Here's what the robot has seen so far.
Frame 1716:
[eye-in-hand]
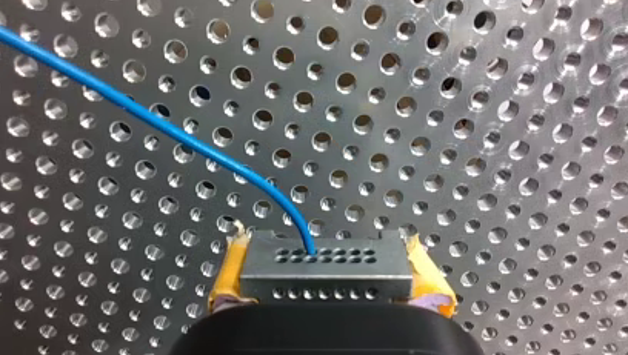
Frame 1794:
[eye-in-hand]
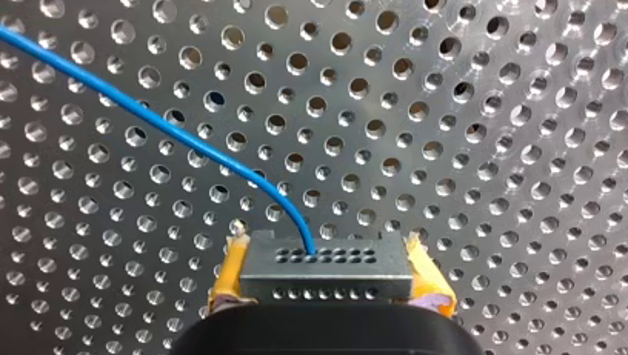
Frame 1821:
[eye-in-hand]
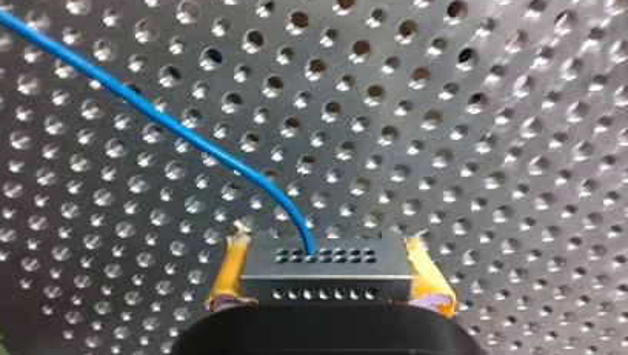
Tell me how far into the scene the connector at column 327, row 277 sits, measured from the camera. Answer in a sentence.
Along the camera's viewing axis, the connector at column 327, row 277 is 109 millimeters out.
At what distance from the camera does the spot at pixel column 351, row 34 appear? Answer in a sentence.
Measured from the camera, the spot at pixel column 351, row 34 is 194 millimeters away.
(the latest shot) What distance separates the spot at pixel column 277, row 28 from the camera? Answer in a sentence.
The photo places the spot at pixel column 277, row 28 at a depth of 193 millimeters.
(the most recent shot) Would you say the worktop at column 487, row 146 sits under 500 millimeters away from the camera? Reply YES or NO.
YES
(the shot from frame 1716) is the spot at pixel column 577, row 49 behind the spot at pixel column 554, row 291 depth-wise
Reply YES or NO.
NO
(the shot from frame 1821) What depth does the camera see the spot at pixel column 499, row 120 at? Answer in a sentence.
The range from the camera to the spot at pixel column 499, row 120 is 210 millimeters.
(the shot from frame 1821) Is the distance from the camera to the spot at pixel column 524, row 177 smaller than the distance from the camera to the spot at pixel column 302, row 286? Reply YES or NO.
NO
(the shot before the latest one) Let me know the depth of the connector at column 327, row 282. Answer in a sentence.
The connector at column 327, row 282 has a depth from the camera of 108 millimeters.
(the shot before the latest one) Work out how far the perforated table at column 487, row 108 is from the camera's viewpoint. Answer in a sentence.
In camera coordinates, the perforated table at column 487, row 108 has a depth of 206 millimeters.
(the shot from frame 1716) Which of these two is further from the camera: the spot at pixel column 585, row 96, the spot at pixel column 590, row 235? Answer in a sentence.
Depth comparison of the spot at pixel column 585, row 96 and the spot at pixel column 590, row 235: the farther is the spot at pixel column 590, row 235.
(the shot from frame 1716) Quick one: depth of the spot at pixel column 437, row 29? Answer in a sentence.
Relative to the camera, the spot at pixel column 437, row 29 sits at a depth of 192 millimeters.
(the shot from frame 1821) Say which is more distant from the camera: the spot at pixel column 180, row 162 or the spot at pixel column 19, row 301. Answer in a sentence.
Of the spot at pixel column 180, row 162 and the spot at pixel column 19, row 301, the camera is farther from the spot at pixel column 19, row 301.
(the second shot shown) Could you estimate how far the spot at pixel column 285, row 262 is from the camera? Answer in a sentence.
The camera depth at the spot at pixel column 285, row 262 is 115 millimeters.
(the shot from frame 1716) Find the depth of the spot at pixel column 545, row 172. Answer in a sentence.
The range from the camera to the spot at pixel column 545, row 172 is 217 millimeters.
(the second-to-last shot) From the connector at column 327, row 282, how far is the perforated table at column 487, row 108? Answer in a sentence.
The segment joining the connector at column 327, row 282 and the perforated table at column 487, row 108 has a length of 134 millimeters.
